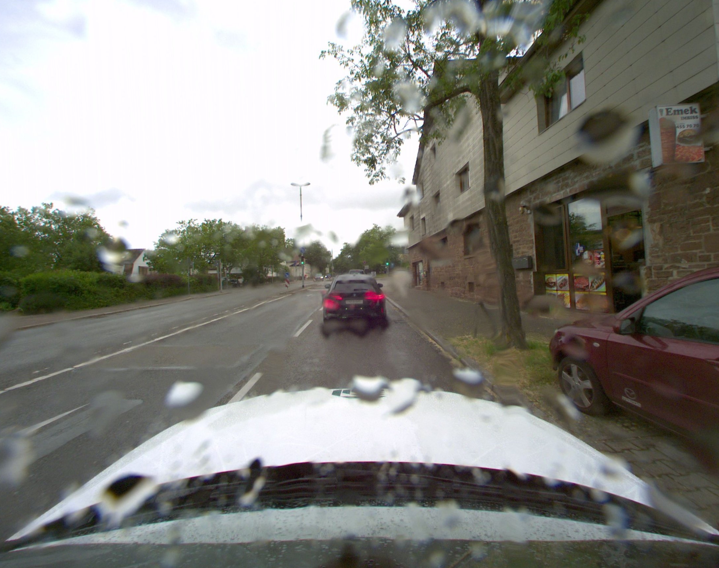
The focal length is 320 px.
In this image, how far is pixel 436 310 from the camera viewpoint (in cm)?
1151

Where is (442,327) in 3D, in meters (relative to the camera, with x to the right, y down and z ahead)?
(2.07, 1.07, 8.08)

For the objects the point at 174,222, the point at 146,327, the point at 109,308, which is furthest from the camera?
the point at 174,222

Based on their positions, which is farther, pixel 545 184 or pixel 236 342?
pixel 545 184

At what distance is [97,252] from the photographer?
123ft

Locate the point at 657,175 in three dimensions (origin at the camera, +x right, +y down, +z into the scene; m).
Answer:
(5.15, -1.87, 5.51)

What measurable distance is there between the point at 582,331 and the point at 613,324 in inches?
22.0

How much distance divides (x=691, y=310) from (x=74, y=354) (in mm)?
9338

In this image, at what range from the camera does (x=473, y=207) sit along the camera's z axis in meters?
12.5

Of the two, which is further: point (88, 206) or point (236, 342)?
point (88, 206)

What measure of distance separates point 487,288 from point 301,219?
901 inches

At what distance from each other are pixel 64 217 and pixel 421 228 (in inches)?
2301

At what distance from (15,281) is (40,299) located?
2.60m

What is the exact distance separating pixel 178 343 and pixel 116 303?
16070 millimetres

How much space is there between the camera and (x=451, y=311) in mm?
10958

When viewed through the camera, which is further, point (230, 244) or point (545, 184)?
point (230, 244)

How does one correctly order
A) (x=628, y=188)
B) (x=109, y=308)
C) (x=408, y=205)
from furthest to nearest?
(x=408, y=205)
(x=109, y=308)
(x=628, y=188)

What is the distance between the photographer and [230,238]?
183ft

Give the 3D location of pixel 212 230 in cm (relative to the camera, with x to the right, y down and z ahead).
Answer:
(-2509, -912, 5336)

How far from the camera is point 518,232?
32.8 feet

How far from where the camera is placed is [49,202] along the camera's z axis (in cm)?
4938

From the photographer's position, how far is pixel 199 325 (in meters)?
9.64

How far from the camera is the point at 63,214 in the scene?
47.2 meters
